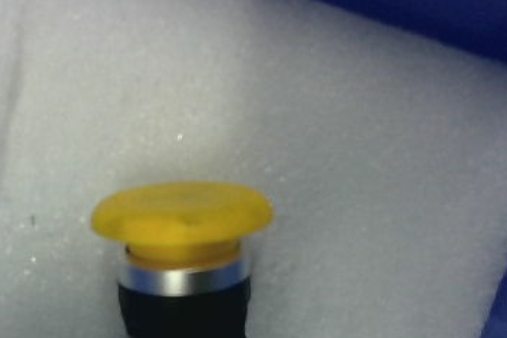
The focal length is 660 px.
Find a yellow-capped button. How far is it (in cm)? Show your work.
Position in the image: (178, 222)
Edges: (92, 224), (265, 224)
Size in pixels = 265 - 92 = 173 px
Actual size ~ 3.5 cm
Distance = focal length * actual size / size in pixels = 660 * 3.5 / 173 = 13.4 cm
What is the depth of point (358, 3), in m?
0.157
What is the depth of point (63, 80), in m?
0.157
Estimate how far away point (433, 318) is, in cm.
17.7
